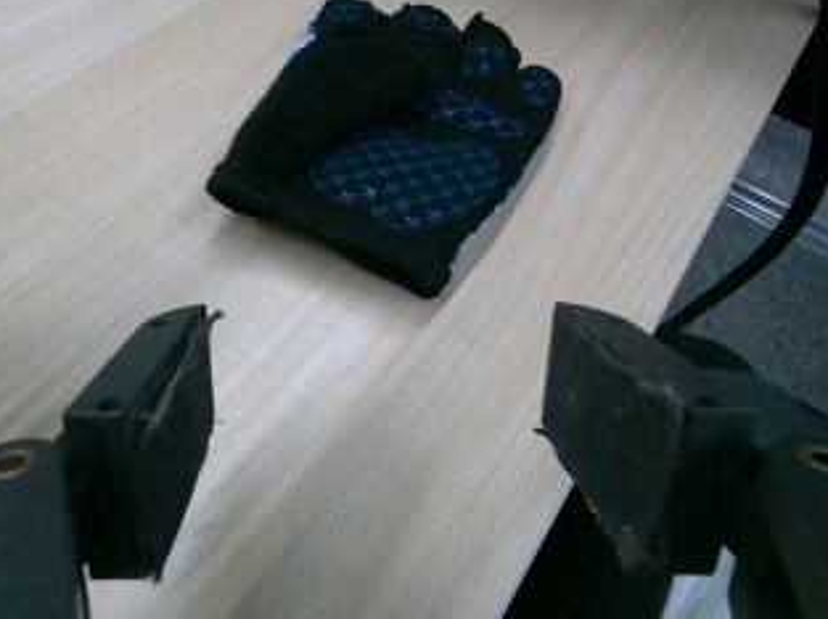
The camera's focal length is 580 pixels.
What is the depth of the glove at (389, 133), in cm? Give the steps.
Physical size ≈ 7.4 cm
Opposite edges: (286, 69), (499, 202)
Size in the image = √((499 − 286)² + (202 − 69)²) = 251 px
Distance from the camera = focal length × physical size ÷ size in the image = 580 × 7.4 ÷ 251 = 17.1 cm
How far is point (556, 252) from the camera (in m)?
0.166
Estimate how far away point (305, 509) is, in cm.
12.4
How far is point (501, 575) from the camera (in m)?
0.120
